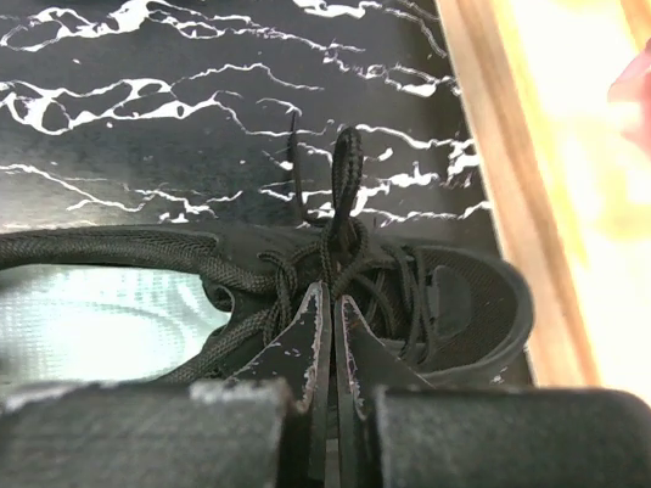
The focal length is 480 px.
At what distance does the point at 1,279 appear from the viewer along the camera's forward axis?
0.510ft

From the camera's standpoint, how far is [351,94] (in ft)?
1.02

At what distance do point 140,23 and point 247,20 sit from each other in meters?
0.06

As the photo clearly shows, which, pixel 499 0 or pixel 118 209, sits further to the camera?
pixel 499 0

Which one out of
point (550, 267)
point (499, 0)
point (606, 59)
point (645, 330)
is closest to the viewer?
point (550, 267)

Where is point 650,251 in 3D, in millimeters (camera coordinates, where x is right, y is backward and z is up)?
(251, -359, -6)

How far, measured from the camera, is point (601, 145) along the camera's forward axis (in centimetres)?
37.7

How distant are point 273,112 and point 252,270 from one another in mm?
169

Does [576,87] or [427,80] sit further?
[576,87]

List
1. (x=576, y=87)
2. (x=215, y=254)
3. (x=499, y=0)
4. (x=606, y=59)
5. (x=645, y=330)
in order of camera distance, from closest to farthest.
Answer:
(x=215, y=254) < (x=499, y=0) < (x=645, y=330) < (x=576, y=87) < (x=606, y=59)

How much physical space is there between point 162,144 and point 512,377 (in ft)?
0.82

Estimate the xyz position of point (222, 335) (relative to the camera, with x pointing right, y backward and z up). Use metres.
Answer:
(-0.030, -0.140, -0.027)

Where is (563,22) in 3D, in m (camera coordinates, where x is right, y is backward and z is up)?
(0.208, -0.406, 0.193)

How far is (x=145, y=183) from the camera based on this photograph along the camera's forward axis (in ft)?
0.82

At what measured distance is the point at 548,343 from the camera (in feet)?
0.94

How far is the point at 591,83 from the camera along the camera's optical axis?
39.6 centimetres

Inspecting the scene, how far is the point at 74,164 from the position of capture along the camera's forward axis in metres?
0.24

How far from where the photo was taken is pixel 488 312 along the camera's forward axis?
0.22 metres

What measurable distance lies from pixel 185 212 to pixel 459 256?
14.2 cm

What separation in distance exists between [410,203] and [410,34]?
13.4 centimetres

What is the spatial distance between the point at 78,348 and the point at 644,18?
520mm

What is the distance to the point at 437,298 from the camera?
7.81 inches

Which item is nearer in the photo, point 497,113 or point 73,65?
point 73,65
